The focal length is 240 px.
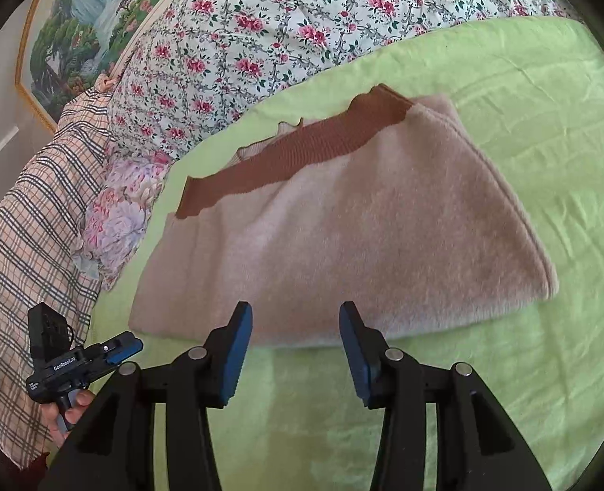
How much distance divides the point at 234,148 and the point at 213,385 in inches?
17.28

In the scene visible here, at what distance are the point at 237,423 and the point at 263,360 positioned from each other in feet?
0.190

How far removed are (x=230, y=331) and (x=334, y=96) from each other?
36.1cm

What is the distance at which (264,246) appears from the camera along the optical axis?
0.689ft

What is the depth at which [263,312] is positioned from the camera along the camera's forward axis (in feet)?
0.577

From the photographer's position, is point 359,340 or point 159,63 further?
point 159,63

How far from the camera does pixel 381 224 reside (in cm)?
15.8

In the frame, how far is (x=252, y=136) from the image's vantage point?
40.3 centimetres

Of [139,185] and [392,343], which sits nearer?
[392,343]

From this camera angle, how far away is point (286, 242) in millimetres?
201

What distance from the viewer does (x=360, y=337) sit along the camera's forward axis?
0.086 m

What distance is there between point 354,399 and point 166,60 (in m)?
0.630

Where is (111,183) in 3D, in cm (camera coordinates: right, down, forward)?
(-57.1, -18.6, 54.7)

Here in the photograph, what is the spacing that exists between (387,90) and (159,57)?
484 millimetres

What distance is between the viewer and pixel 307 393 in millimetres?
133

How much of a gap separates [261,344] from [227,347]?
9.4 centimetres

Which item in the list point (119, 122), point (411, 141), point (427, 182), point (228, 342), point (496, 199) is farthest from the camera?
point (119, 122)

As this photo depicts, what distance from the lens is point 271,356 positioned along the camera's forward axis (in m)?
0.166

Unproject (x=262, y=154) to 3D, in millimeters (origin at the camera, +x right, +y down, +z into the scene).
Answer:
(-54, -127, 316)

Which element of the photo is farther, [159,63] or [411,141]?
[159,63]

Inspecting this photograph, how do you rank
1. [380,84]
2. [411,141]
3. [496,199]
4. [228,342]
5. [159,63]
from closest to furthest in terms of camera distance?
[228,342], [496,199], [411,141], [380,84], [159,63]

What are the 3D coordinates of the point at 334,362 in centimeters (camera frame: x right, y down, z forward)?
(2.0, 7.3, 13.8)

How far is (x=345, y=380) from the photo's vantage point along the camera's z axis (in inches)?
4.93
